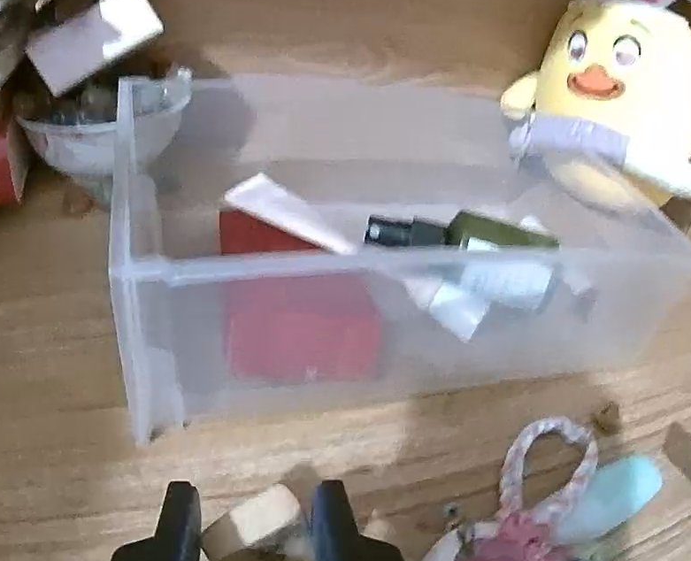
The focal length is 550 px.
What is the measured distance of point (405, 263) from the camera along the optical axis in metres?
0.163

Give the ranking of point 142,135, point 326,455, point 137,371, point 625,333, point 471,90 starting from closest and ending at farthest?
point 137,371 < point 326,455 < point 625,333 < point 142,135 < point 471,90

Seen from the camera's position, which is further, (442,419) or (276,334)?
(442,419)

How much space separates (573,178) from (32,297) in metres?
0.312

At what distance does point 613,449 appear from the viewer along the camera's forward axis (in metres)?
0.219

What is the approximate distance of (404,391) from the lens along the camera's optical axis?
0.712 feet

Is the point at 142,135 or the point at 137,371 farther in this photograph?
the point at 142,135

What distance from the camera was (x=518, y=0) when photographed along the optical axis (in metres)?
0.412

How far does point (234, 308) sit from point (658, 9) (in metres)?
0.411

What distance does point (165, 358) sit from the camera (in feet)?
0.515

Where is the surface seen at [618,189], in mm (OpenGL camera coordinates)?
(155, 55, -277)

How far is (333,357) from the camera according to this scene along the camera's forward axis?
18.6 cm

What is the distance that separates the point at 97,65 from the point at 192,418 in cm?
20.4

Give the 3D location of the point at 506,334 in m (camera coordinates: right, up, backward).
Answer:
(0.065, -0.020, -0.210)

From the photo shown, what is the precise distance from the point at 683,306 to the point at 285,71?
33.4cm

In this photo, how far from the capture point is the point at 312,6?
365 millimetres

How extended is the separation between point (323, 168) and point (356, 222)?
0.037 meters

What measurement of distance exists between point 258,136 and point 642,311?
21.5cm

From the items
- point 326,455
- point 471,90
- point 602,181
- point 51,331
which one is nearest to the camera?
point 326,455

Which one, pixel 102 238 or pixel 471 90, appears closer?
pixel 102 238

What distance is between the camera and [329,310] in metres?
0.167

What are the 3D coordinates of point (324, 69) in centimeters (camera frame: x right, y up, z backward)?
(-1.2, 16.4, -39.9)

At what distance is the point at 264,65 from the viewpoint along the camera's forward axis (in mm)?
380
